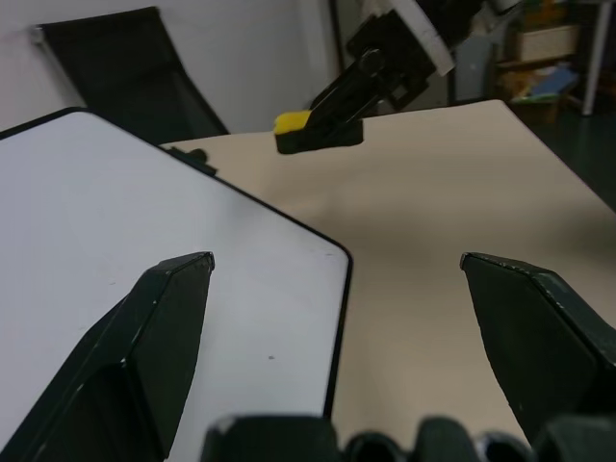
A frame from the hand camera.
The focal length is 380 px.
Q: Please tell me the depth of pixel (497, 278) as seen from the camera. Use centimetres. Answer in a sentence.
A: Measured from the camera, pixel (497, 278) is 8.6 centimetres away.
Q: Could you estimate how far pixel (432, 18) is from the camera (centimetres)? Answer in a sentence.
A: The range from the camera to pixel (432, 18) is 21.9 centimetres.
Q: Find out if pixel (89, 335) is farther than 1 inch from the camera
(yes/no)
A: Yes.
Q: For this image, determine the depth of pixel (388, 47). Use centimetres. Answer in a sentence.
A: Measured from the camera, pixel (388, 47) is 22.0 centimetres away.
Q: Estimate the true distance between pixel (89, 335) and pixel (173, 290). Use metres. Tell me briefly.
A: Straight-line distance, pixel (89, 335) to pixel (173, 290): 0.017 metres.
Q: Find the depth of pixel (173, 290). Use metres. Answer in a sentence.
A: Pixel (173, 290) appears at a camera distance of 0.074 metres.
